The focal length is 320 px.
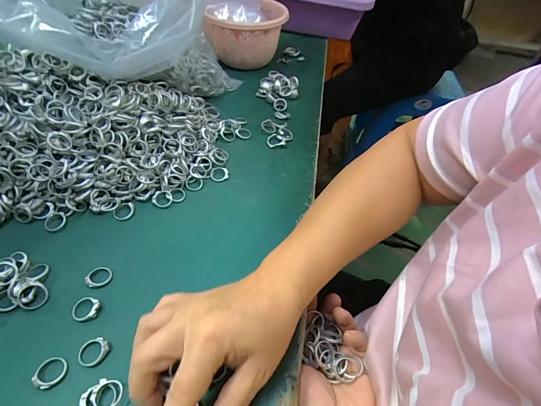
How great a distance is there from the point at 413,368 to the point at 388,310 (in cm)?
7.4

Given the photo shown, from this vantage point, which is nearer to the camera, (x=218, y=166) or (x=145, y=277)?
(x=145, y=277)

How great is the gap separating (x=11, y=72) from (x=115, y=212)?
7.39 inches

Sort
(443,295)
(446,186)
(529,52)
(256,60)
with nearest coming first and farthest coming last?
(443,295), (446,186), (256,60), (529,52)

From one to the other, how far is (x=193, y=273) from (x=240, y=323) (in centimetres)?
10.3

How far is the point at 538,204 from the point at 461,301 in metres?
0.072

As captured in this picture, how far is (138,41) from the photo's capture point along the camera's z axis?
1.136 ft

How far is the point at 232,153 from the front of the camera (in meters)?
0.421

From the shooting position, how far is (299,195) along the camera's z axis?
37.5 cm

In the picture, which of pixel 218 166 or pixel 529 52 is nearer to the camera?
pixel 218 166

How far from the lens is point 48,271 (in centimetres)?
28.5

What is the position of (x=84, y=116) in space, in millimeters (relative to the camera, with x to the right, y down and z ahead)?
(-208, -97, 354)

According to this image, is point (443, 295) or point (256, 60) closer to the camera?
point (443, 295)

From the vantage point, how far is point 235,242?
0.325 meters

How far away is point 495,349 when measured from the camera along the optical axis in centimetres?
16.5

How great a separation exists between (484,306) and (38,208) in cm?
39.5

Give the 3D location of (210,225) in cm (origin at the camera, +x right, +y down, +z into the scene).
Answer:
(-6.4, 2.5, 33.7)

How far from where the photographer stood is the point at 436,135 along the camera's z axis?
0.265 metres

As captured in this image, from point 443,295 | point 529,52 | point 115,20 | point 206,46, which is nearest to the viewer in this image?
point 443,295

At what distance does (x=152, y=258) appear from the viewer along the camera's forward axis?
1.002ft

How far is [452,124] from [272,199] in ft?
0.631

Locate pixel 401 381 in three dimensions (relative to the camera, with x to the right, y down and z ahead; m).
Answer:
(0.094, 0.128, 0.225)

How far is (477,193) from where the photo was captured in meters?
0.243
